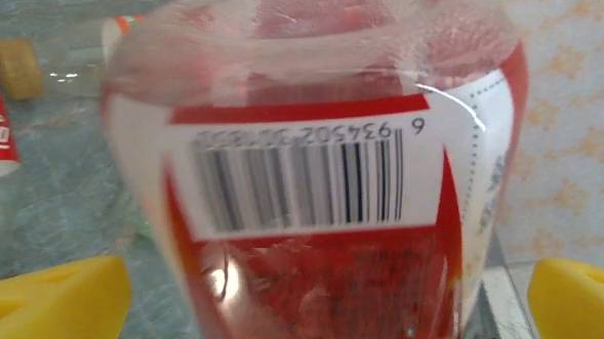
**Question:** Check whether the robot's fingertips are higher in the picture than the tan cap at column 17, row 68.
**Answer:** no

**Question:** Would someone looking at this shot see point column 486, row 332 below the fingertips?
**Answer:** yes

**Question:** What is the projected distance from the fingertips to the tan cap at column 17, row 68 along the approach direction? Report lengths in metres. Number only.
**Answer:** 0.170

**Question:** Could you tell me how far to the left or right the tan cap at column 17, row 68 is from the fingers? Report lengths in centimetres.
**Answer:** 19.6 to the left

